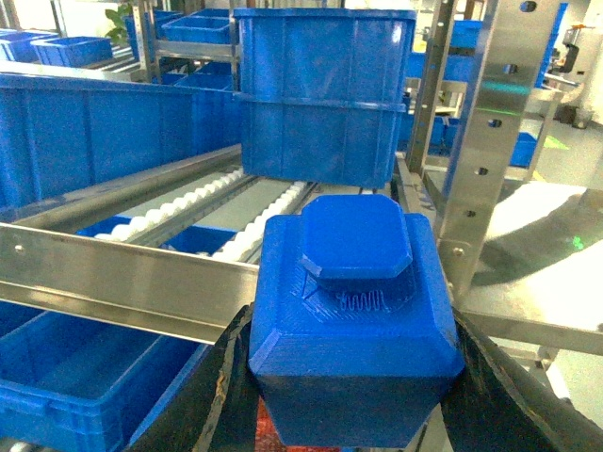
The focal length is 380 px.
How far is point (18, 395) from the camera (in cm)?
67.1
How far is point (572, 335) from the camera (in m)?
0.50
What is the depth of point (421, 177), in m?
1.01
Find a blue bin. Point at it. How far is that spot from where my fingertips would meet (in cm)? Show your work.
Where the fingertips would meet: at (343, 320), depth ≈ 10.0 cm
Blue bin: at (323, 108), depth ≈ 74.9 cm
Forward = object depth − fingertip depth = 74.9 − 10.0 = 64.9 cm
Right of the fingertips ≈ 1.8 cm
Down from the fingertips ≈ -27.0 cm
Distance = √(forward² + right² + down²) = √(64.9² + 1.8² + (-27.0)²) = 70.3 cm
